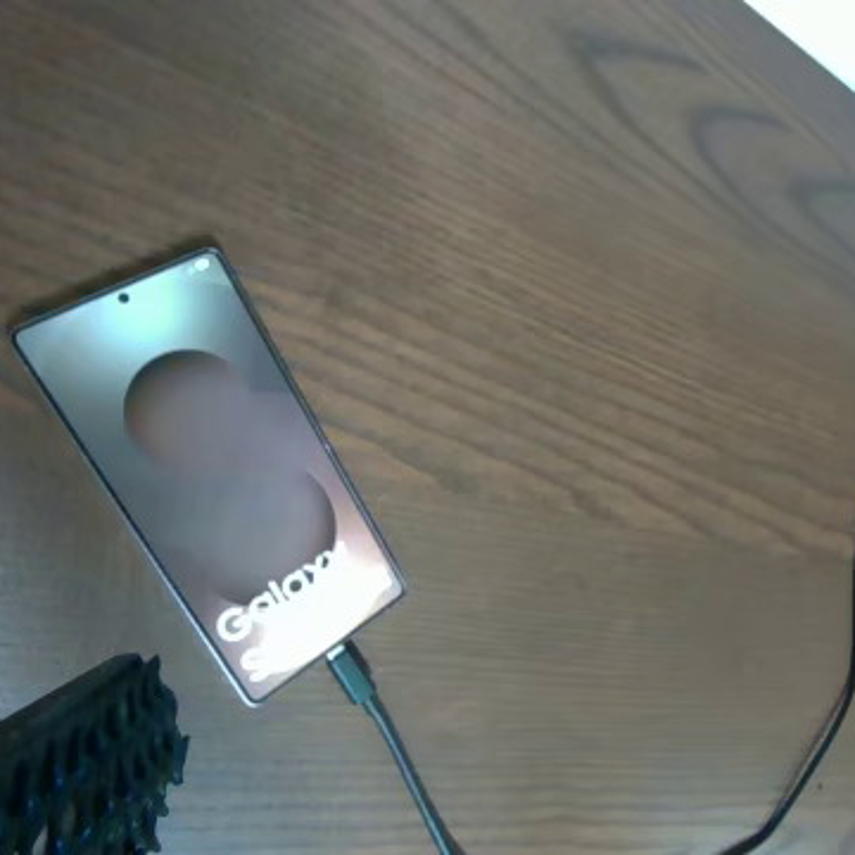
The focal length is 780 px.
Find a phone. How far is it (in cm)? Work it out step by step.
Position in the image: (157, 366)
Endpoints: (110, 287), (338, 643)
Span in pixels = √((338 - 110)² + (643 - 287)²) = 423 px
Real span ≈ 16.1 cm
Distance = focal length × real span / span in pixels = 780 × 16.1 / 423 = 29.7 cm
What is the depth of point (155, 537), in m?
0.280
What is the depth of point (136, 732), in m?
0.088
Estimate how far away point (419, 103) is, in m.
0.359
